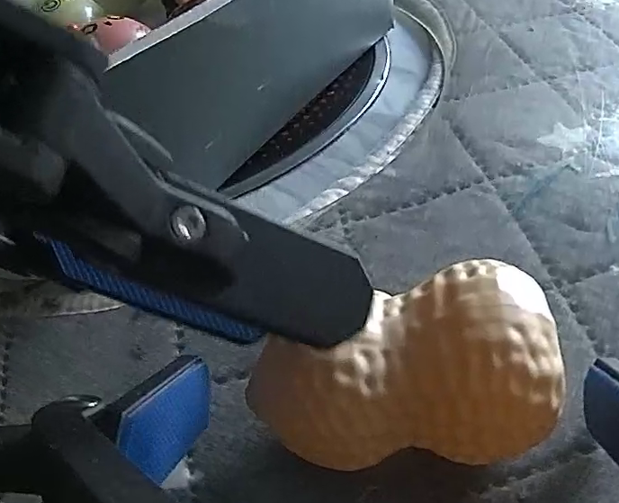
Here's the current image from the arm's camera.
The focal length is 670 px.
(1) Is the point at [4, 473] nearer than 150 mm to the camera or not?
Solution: yes
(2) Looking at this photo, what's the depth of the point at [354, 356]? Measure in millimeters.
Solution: Estimated at 123 mm.
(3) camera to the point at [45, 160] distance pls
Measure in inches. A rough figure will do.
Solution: It's roughly 3 in from the lens.
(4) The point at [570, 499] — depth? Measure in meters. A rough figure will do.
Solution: Its depth is about 0.14 m.
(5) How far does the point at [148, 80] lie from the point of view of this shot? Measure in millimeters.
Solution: Roughly 199 mm from the viewpoint.
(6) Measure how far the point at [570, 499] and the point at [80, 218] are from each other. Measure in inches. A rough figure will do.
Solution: Around 5 in.
